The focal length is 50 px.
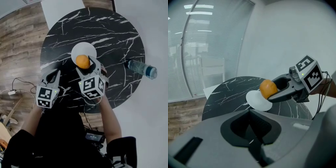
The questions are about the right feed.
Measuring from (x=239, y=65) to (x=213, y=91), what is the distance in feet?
3.26

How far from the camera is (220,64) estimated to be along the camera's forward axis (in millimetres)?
632

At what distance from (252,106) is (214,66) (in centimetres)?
72.3

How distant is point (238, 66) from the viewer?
43.42 inches

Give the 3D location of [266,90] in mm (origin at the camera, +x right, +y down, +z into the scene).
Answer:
(50, 22, 173)

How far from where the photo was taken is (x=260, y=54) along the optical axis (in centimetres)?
76.5

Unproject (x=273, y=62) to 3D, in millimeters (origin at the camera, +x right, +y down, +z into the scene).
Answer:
(326, -314, 674)

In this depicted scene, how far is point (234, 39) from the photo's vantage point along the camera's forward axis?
0.70 metres

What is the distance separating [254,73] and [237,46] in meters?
0.64

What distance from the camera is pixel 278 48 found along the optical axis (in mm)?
581

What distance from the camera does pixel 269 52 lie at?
67.4 centimetres

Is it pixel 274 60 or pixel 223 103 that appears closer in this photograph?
pixel 223 103

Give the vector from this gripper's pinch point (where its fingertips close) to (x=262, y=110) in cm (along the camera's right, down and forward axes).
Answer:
(4.3, 6.3, 9.5)

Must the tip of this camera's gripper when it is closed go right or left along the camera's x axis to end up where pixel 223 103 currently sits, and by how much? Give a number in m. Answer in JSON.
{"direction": "left", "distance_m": 0.126}

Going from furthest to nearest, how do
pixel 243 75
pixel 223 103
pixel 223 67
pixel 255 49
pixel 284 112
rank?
pixel 243 75, pixel 255 49, pixel 223 67, pixel 284 112, pixel 223 103

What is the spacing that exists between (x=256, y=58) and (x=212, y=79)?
2.891ft

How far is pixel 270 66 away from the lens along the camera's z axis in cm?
71.8

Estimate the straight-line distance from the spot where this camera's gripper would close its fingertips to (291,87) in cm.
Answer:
12.4

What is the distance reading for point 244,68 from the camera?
3.388 ft

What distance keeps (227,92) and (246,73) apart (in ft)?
2.71

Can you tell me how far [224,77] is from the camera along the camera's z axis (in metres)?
0.78

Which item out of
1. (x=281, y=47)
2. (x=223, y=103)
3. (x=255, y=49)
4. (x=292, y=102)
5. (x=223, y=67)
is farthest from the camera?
(x=255, y=49)

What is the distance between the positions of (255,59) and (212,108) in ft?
2.96

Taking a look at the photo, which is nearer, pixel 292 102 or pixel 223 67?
pixel 292 102

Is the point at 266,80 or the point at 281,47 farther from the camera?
the point at 281,47

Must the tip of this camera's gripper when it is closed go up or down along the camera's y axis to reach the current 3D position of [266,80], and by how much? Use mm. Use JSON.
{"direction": "up", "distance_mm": 69}

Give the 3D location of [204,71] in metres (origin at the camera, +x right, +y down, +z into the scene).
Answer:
(-0.610, -0.165, 0.470)
